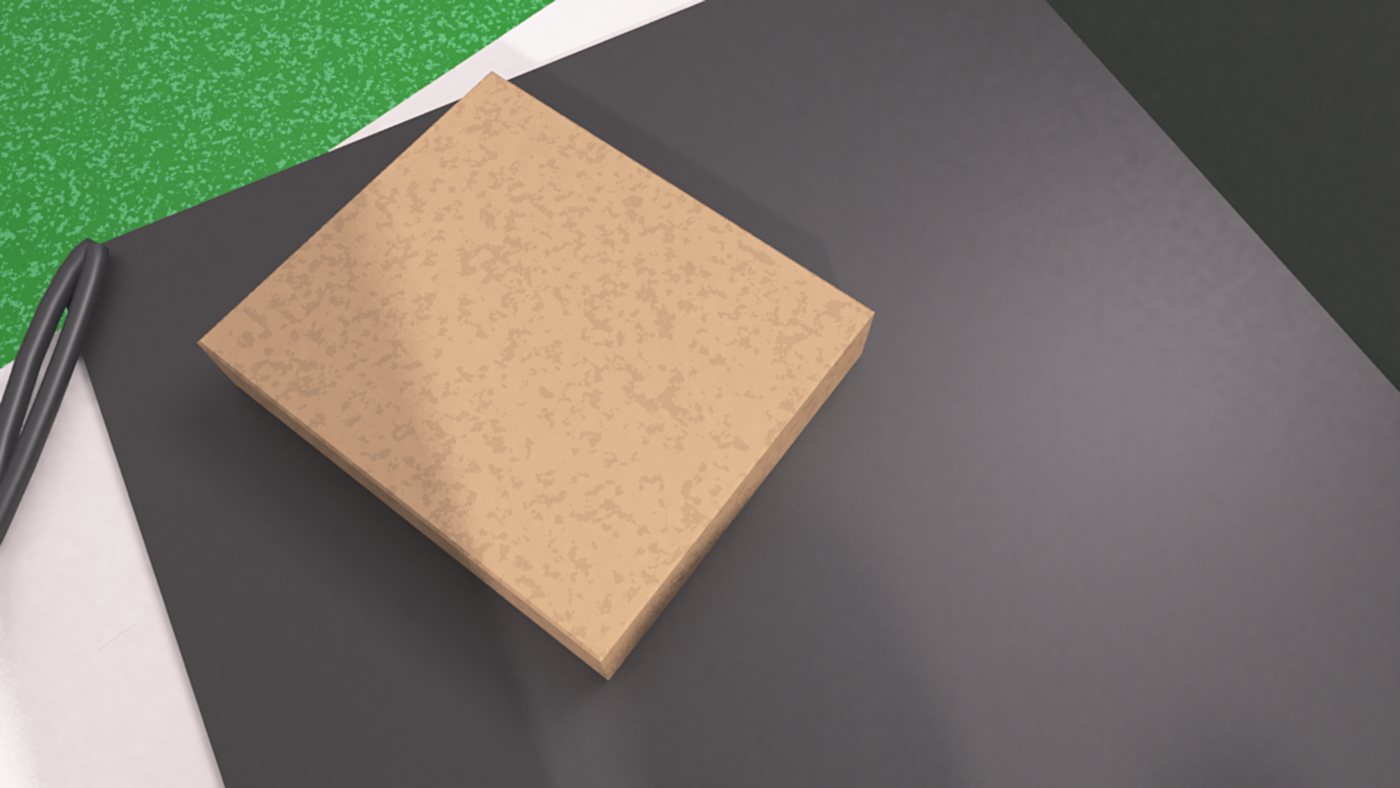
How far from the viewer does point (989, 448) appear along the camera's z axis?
11.29 inches

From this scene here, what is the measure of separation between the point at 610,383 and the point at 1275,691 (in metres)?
0.18

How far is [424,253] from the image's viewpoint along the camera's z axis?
28.2 centimetres

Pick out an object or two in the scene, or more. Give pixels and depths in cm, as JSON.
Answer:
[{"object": "box", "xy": [545, 362], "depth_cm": 26.8}]

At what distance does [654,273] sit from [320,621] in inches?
4.88

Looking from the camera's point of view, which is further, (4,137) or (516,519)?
(4,137)

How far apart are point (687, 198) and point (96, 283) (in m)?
0.17

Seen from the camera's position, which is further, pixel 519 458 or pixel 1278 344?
pixel 1278 344

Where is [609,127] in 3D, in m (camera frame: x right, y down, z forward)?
(-0.029, -0.085, 0.332)

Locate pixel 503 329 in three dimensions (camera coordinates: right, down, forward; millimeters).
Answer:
(-51, -17, 272)

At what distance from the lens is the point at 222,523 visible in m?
0.28

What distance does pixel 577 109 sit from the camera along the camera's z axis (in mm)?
335

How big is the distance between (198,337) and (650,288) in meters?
0.13

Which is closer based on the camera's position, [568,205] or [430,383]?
[430,383]

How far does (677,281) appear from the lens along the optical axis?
0.28 meters

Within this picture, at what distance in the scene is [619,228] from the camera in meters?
0.28

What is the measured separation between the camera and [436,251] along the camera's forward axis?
0.28 metres

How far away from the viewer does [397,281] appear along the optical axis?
0.28m
